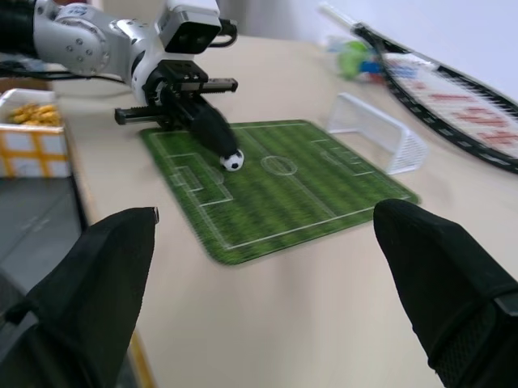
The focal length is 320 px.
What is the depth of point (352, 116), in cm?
42.5
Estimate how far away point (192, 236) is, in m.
0.222
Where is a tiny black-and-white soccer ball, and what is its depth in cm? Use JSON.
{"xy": [233, 161], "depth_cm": 28.5}
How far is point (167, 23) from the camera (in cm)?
25.6
